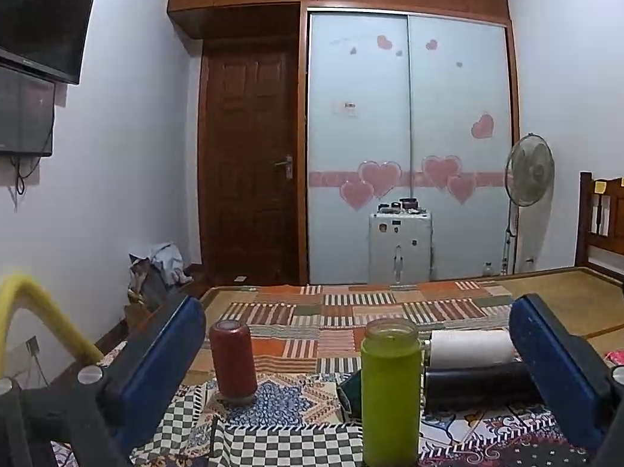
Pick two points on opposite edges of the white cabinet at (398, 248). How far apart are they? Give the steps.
Physical span ≈ 34.7 cm
Edges: (370, 248), (431, 248)
Span in pixels = 431 − 370 = 61 px
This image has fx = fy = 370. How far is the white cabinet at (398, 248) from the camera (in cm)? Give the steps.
Distance = focal length × physical span ÷ span in pixels = 370 × 34.7 ÷ 61 = 210.5 cm
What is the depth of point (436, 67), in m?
2.401
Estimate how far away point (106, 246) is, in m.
1.530
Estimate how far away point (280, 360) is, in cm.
91.8
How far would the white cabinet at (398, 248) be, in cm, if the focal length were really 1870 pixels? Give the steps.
Distance = focal length × physical span ÷ span in pixels = 1870 × 34.7 ÷ 61 = 1063.8 cm
